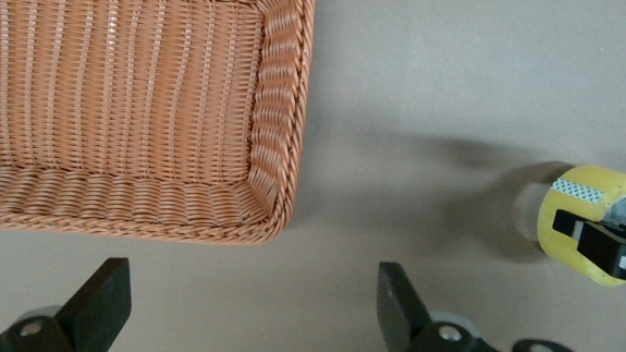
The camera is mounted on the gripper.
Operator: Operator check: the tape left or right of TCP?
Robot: Right
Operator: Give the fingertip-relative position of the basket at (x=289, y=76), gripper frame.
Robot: Right 0.7 in, up 3.4 in, forward 7.9 in
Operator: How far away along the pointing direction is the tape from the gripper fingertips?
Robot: 9.7 in
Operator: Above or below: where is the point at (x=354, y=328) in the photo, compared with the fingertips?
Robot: Below
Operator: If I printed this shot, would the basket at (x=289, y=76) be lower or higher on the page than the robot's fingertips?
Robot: Higher
